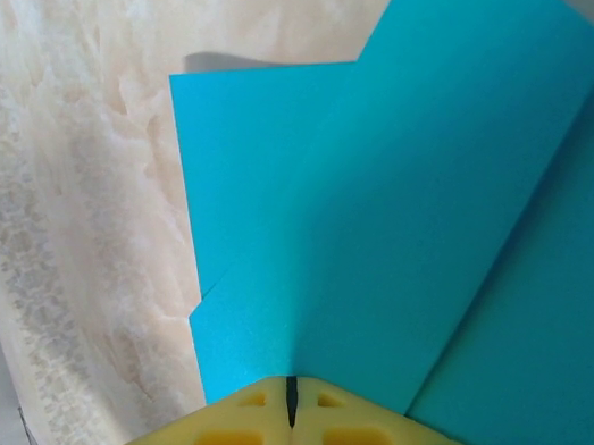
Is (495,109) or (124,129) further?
(124,129)

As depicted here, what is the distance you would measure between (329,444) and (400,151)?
0.047 metres

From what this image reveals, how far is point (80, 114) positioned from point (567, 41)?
14.4 centimetres

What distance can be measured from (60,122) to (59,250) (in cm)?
7.9

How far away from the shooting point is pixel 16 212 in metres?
0.272

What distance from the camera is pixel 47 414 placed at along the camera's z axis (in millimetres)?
427

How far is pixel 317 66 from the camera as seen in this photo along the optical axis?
6.9 cm

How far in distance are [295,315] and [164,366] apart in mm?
84

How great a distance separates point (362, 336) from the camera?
0.254 feet

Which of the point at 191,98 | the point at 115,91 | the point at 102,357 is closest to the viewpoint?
the point at 191,98

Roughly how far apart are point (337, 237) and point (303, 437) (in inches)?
1.26

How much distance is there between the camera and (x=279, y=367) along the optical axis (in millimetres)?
95

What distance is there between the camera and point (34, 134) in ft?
0.647

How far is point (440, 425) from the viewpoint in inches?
2.75

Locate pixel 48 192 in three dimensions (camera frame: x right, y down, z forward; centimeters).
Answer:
(-11.5, -1.4, 20.5)

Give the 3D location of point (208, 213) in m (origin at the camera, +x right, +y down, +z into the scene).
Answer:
(-0.020, -0.002, 0.102)

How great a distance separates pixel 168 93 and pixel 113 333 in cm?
12.3

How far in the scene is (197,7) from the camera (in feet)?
0.285

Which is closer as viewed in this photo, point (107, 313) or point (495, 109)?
point (495, 109)

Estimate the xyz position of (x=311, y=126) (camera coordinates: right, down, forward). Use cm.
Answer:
(0.2, -1.6, 7.4)

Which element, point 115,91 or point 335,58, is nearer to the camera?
point 335,58

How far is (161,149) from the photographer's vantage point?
0.112 metres

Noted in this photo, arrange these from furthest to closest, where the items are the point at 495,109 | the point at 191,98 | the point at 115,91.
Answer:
the point at 115,91 → the point at 191,98 → the point at 495,109
